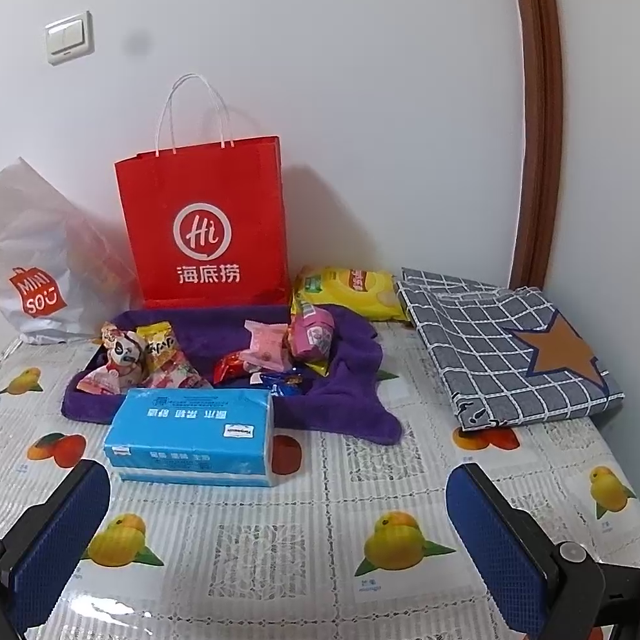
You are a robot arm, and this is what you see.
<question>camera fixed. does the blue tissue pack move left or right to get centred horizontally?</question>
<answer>Right.</answer>
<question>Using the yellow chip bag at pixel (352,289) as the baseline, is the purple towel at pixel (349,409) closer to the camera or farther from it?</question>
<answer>Closer.</answer>
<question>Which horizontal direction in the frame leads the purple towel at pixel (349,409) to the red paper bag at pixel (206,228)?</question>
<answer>Left.</answer>
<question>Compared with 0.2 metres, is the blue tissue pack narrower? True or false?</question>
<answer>True.</answer>
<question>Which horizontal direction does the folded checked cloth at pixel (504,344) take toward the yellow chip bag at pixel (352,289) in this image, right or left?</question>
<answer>Left.</answer>
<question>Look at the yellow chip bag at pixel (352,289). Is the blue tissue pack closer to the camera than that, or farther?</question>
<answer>Closer.</answer>
